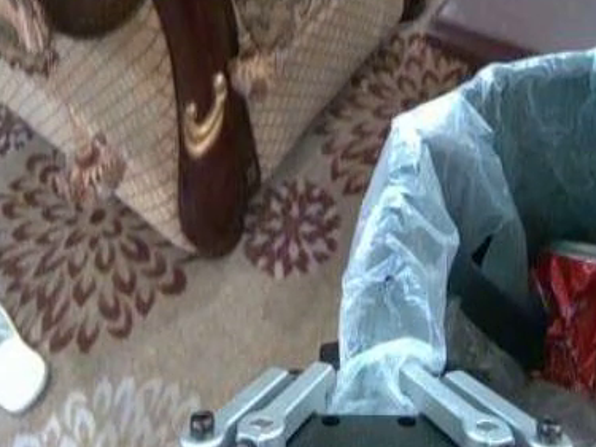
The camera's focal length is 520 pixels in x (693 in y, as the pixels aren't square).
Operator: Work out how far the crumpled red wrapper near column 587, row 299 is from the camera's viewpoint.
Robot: around 275mm
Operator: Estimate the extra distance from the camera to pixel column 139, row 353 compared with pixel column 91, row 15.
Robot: around 350mm
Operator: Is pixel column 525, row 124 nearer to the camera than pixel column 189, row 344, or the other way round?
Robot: pixel column 525, row 124
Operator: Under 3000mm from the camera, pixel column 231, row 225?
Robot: yes
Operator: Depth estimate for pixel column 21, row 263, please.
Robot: around 1266mm
